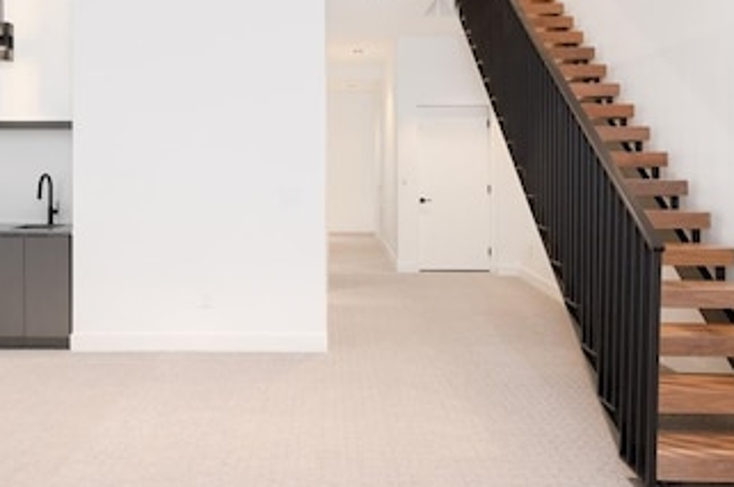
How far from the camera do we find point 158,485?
10.6ft

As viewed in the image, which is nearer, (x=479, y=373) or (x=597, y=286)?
(x=597, y=286)

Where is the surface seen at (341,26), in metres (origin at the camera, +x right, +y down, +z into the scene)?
(-0.29, -2.47, 8.41)

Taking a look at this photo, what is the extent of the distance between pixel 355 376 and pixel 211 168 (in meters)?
1.75

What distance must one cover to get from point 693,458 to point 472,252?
634cm

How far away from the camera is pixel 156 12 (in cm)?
516

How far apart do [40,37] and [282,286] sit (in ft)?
9.10

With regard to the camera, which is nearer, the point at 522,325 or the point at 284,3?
the point at 284,3

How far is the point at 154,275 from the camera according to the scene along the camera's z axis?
534 centimetres

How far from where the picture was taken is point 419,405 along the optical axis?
14.5ft

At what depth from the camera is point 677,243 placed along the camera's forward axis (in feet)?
14.9

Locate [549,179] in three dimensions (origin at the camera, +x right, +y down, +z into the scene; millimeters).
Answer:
(1074, -393, 4624)

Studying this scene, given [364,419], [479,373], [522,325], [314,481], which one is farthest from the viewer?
[522,325]

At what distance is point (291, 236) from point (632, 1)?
2.98 meters

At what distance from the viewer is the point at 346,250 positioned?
11.7 m

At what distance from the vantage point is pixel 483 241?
31.4 feet

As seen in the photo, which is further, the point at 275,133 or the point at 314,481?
the point at 275,133

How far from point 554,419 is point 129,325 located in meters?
2.92

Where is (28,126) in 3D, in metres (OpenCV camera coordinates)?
(-2.66, -0.91, 5.63)

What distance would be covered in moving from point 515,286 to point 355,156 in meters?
6.29

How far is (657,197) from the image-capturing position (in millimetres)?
4924

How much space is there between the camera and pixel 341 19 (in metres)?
8.01

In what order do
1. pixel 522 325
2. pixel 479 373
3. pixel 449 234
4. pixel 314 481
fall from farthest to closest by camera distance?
1. pixel 449 234
2. pixel 522 325
3. pixel 479 373
4. pixel 314 481
